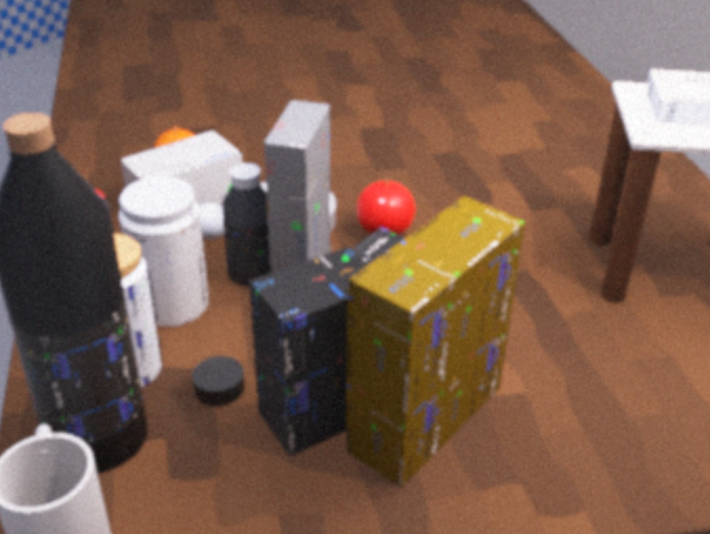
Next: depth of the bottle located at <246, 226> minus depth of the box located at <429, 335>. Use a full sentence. With the box located at <429, 335> set to zero depth, the bottle located at <246, 226> sits at 10 inches.
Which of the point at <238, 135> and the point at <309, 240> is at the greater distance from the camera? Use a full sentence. Between the point at <238, 135> and the point at <309, 240>, the object deeper in the scene is the point at <238, 135>.
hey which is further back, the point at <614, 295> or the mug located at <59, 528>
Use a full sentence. Between the mug located at <59, 528> and the point at <614, 295>, the one that lies farther from the camera is the point at <614, 295>.
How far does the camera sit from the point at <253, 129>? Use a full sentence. The point at <253, 129> sits 49 inches from the camera.
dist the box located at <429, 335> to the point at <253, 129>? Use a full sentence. The actual distance between the box located at <429, 335> and the point at <253, 129> is close to 26 inches.
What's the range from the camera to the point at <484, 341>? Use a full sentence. From the lens, the point at <484, 341> is about 30 inches away.
